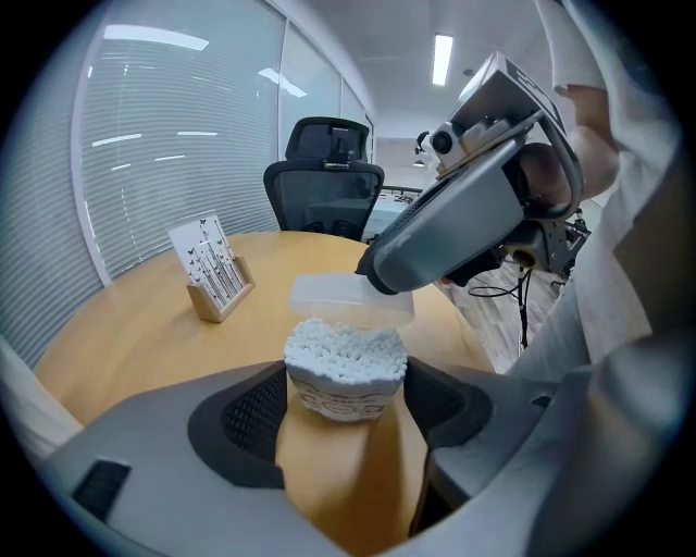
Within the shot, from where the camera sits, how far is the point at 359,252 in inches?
16.40

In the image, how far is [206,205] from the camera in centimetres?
60.4

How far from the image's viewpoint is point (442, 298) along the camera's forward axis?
0.253m

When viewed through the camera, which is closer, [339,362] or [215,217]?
[339,362]

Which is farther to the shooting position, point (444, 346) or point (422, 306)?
point (422, 306)

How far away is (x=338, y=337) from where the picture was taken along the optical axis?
0.273ft

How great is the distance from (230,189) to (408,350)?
103.2 cm

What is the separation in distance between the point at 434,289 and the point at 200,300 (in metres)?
0.363

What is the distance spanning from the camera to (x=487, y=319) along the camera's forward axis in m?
1.190

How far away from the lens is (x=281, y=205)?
587mm

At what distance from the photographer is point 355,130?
18.97 inches

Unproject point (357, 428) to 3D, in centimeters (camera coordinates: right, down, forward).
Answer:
(0.8, 11.9, 10.3)

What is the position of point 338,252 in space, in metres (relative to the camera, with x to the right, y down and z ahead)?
(-0.023, -0.065, 0.415)

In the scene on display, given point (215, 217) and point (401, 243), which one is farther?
point (215, 217)

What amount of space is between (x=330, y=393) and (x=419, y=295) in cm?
23.0

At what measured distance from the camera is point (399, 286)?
0.067 meters

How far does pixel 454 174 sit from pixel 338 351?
140 millimetres

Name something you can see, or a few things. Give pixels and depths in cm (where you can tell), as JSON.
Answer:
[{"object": "cotton swab container", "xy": [346, 371], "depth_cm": 6.9}, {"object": "lid", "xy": [350, 297]}]
